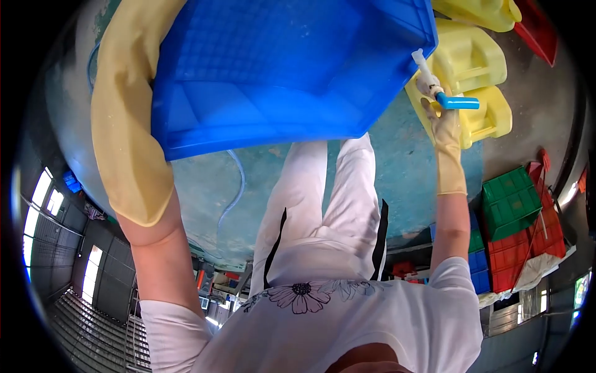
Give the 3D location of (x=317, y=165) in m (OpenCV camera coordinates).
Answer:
(0.020, -0.089, 0.621)

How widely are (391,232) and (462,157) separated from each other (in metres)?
1.158

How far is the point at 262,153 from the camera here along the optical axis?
114.9 centimetres

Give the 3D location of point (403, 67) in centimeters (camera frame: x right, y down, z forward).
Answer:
(22.4, -30.2, 34.9)

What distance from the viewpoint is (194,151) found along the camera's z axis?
6.57 inches

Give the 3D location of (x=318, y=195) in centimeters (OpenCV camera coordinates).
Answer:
(2.2, 0.8, 59.0)

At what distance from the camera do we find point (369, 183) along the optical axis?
52.6 cm

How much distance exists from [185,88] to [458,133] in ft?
1.794

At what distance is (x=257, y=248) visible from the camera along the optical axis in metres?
0.462

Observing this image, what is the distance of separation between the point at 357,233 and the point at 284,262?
19.7cm

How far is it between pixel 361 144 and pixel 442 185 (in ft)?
1.082

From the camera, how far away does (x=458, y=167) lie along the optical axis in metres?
0.329

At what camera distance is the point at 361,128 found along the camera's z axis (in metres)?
0.449

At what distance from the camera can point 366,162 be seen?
1.814ft

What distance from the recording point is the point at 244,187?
147.3 centimetres

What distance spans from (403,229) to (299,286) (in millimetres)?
1810

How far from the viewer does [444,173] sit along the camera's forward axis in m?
0.346
